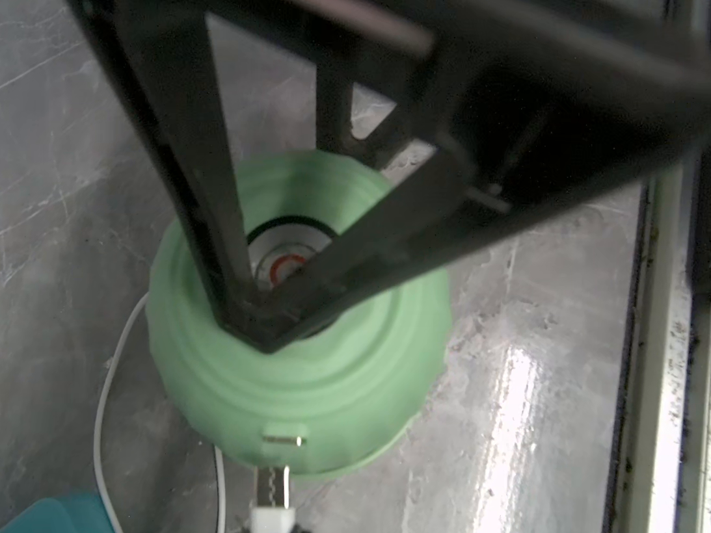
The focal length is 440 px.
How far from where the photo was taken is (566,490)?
19.4 cm

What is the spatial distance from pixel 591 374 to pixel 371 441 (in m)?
0.15

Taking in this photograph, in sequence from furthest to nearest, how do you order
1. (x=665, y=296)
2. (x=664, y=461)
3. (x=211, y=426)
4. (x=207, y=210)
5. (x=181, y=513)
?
1. (x=665, y=296)
2. (x=664, y=461)
3. (x=181, y=513)
4. (x=211, y=426)
5. (x=207, y=210)

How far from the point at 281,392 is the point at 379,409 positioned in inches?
0.95

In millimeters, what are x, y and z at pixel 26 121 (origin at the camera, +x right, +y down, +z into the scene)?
(-201, -83, 243)

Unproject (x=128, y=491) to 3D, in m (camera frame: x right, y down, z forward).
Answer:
(-0.104, 0.096, 0.177)

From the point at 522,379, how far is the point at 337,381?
0.14m

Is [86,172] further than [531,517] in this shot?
Yes

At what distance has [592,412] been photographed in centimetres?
20.7

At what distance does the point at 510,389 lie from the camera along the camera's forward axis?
20.8cm

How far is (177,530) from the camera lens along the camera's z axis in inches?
6.83

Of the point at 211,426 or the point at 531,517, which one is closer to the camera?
the point at 211,426

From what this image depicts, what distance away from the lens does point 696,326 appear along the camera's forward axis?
0.22 meters

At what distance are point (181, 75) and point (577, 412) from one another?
20.8 centimetres

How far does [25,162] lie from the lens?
234 millimetres

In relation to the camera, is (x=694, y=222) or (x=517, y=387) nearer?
(x=517, y=387)

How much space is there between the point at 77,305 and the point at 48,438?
0.208 ft

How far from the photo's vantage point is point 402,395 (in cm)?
10.8

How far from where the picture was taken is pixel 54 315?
20.3 cm

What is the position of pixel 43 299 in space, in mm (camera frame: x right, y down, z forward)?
(-165, 16, 205)

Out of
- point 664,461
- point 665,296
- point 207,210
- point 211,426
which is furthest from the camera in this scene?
point 665,296

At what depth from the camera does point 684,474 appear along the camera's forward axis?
0.20 metres

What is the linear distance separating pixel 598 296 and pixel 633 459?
0.224 ft
